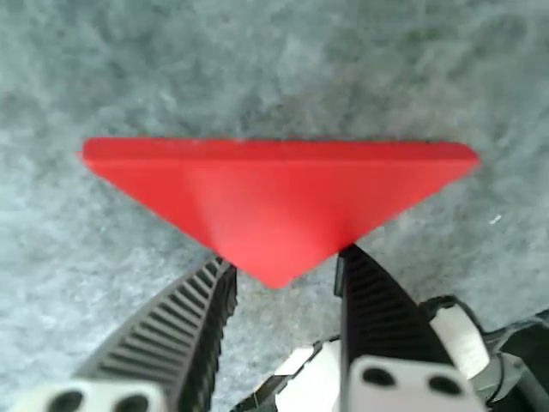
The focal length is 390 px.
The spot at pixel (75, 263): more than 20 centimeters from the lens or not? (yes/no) No.
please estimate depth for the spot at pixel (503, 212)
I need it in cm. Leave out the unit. 14.0
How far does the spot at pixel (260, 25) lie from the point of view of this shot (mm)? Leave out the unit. 74
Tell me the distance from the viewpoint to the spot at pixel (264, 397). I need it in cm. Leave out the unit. 20.1
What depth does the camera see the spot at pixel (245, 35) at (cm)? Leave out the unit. 7.5
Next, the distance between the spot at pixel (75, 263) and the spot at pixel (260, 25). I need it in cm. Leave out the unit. 7.8
